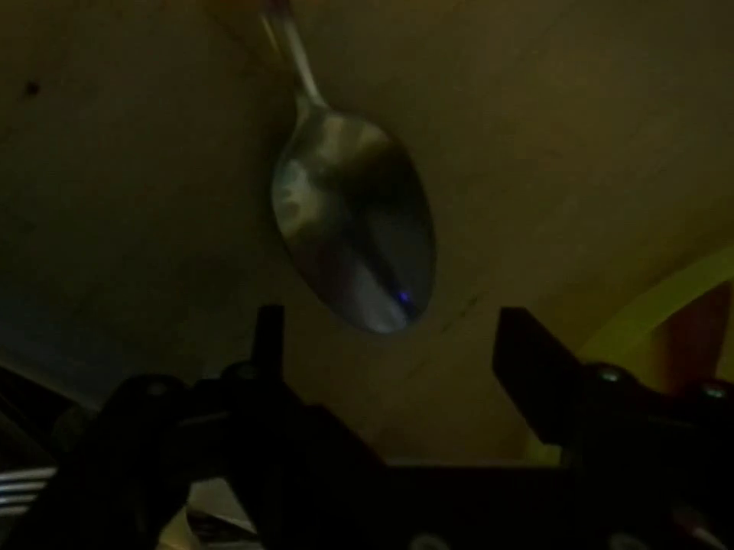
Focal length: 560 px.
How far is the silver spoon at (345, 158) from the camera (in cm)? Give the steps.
Real size ≈ 3.6 cm
Endpoints: (270, 188), (398, 139)
Size in the image = √((398 - 270)² + (188 - 139)²) = 137 px
Depth = focal length · real size / size in the image = 560 · 3.6 / 137 = 14.7 cm
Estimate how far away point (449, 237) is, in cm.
17.5
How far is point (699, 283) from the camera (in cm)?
19.2
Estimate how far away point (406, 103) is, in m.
0.152
